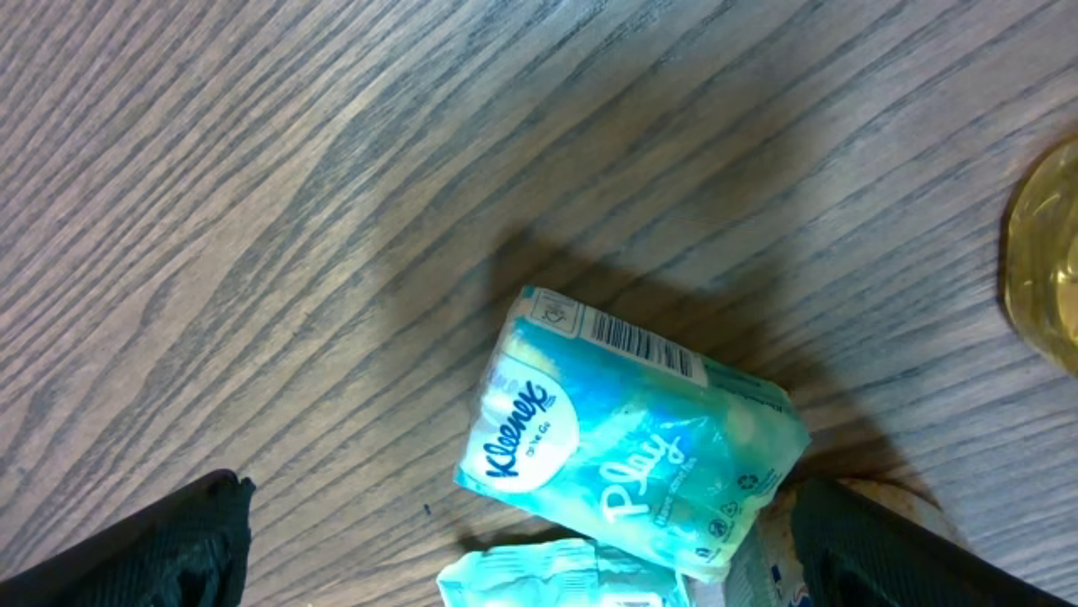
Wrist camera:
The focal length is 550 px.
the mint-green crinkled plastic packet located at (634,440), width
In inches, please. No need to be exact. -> About 3 in.
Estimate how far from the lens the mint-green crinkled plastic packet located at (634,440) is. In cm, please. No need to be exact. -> About 13 cm.
